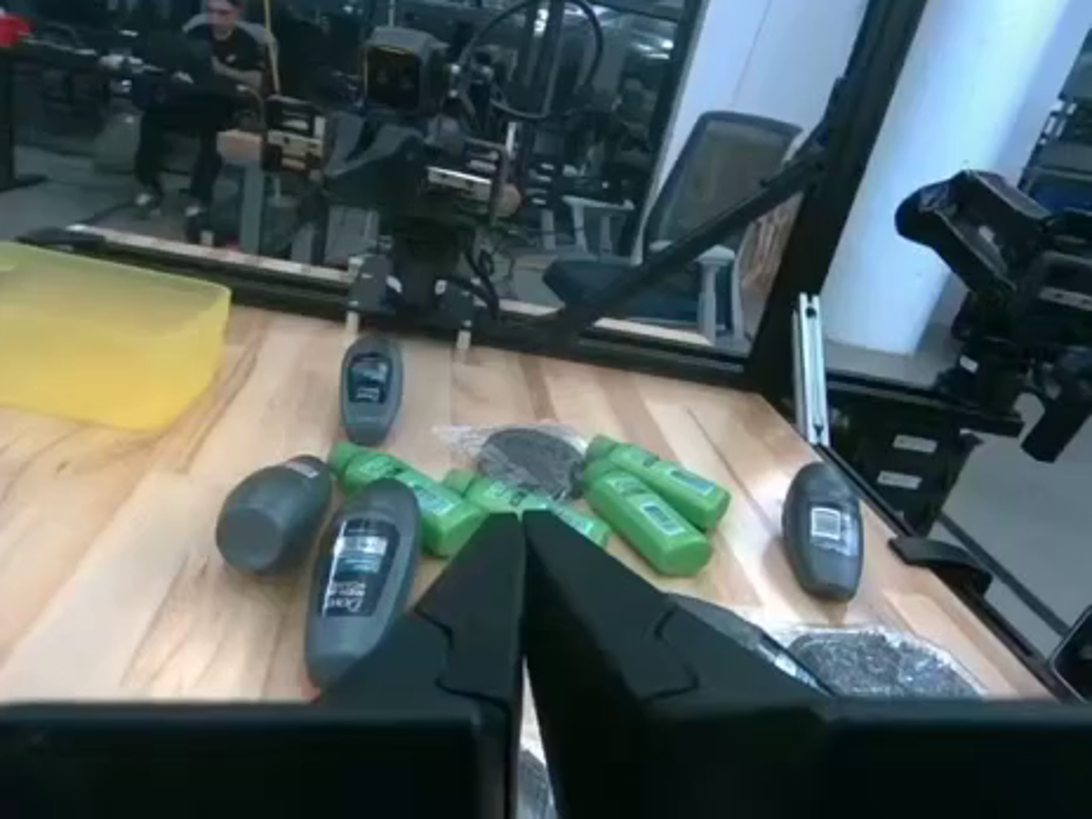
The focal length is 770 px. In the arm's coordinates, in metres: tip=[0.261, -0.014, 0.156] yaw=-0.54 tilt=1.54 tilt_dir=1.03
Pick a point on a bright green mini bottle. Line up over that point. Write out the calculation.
Bright green mini bottle: pixel (700, 500)
Where the gripper would land: below the picture
Offset right in the picture ≈ 0.173 m
Offset up in the picture ≈ 0.332 m
Picture right, in the arm's axes = (cos(yaw), sin(yaw)) = (cos(-0.54), sin(-0.54)) = (0.858, -0.514)
Picture up, in the arm's axes = (-sin(yaw), cos(yaw)) = (0.514, 0.858)
Move = offset right · picture right + offset up · picture up = 0.173 · (0.858, -0.514) + 0.332 · (0.514, 0.858) = (0.319, 0.196) m
Target = tip + move = (0.261, -0.014) + (0.319, 0.196) = (0.580, 0.182) m
Length of the move = √(0.319² + 0.196²) = 0.374 m
Already lined up (within 0.02 m)? 0.374 ≥ 0.02, so no
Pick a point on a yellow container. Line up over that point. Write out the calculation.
Yellow container: pixel (67, 335)
Where the gripper would land: below the picture
Offset right in the picture ≈ -0.224 m
Offset up in the picture ≈ 0.332 m
Picture right, in the arm's axes = (cos(yaw), sin(yaw)) = (cos(-0.54), sin(-0.54)) = (0.858, -0.514)
Picture up, in the arm's axes = (-sin(yaw), cos(yaw)) = (0.514, 0.858)
Move = offset right · picture right + offset up · picture up = -0.224 · (0.858, -0.514) + 0.332 · (0.514, 0.858) = (-0.022, 0.400) m
Target = tip + move = (0.261, -0.014) + (-0.022, 0.400) = (0.239, 0.386) m
Length of the move = √((-0.022)² + 0.400²) = 0.401 m
Already lined up (within 0.02 m)? 0.401 ≥ 0.02, so no
